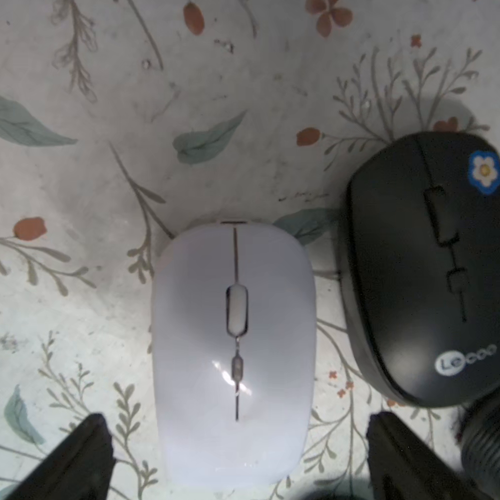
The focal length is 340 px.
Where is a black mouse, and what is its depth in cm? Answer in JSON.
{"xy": [431, 236], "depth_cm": 10.7}
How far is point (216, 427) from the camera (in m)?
0.12
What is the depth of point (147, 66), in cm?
10.6
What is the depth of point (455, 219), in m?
0.11
